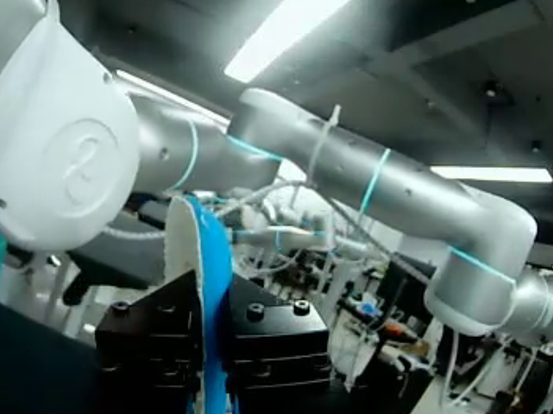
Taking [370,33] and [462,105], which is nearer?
[370,33]

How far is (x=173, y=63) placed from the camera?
3.993m

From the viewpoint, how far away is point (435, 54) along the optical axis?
2157 millimetres

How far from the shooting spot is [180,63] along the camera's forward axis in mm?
4023

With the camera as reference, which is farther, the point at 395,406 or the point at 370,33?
the point at 370,33

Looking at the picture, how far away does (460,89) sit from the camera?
2798 mm

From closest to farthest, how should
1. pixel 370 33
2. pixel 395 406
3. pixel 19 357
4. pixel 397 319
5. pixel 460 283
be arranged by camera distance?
pixel 460 283
pixel 19 357
pixel 395 406
pixel 397 319
pixel 370 33

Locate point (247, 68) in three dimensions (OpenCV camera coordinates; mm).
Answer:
(-231, -1206, 2745)

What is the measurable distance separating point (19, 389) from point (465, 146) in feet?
14.845

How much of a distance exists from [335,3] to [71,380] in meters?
1.959

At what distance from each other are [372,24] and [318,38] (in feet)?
1.895

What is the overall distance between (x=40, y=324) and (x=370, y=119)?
417.2 cm

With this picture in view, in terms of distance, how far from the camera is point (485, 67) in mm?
2324

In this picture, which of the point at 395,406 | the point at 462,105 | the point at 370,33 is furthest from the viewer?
the point at 462,105

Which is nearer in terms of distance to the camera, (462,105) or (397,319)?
(397,319)

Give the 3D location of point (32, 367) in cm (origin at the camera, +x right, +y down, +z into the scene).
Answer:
(-40.6, 31.2, 42.8)

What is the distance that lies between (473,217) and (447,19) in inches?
82.90

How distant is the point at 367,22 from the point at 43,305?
112.35 inches

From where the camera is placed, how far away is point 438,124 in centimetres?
354.8

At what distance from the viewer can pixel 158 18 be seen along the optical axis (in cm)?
311.2

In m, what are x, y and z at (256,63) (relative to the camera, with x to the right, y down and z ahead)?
(-0.137, -1.178, 2.591)

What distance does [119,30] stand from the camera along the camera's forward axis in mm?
3593

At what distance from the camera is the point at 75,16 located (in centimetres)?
304.5
